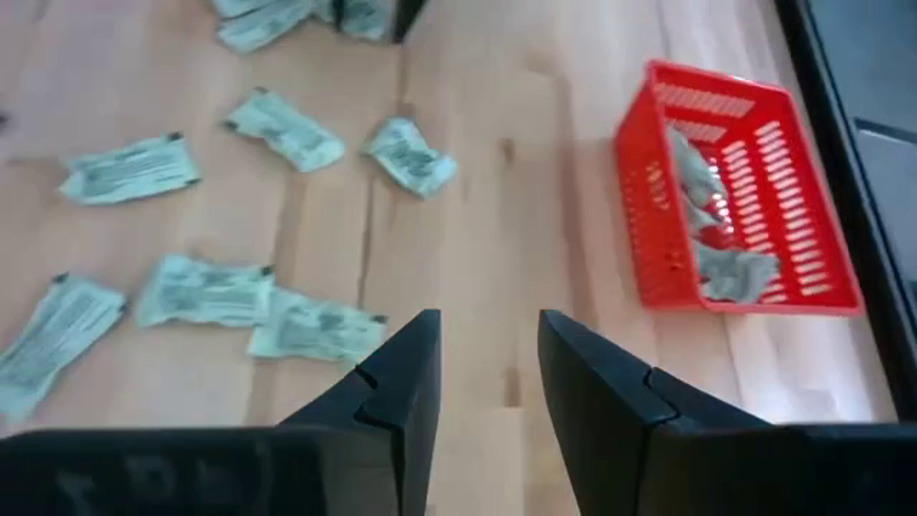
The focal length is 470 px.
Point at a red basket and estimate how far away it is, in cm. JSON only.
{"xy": [738, 194], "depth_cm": 32.2}
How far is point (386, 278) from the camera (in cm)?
24.3
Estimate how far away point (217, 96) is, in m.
0.251
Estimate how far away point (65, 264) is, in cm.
20.5
